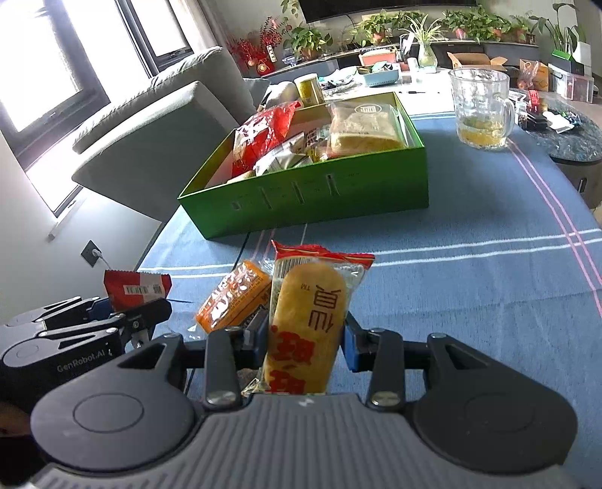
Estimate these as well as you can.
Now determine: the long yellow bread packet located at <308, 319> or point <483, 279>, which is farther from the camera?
point <483, 279>

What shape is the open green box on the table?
The green box is rectangular.

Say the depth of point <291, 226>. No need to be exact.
312 millimeters

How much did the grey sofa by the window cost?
The photo doesn't show what the sofa cost, so I can't tell.

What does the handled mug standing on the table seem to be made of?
It seems to be made of clear glass or a similar transparent material.

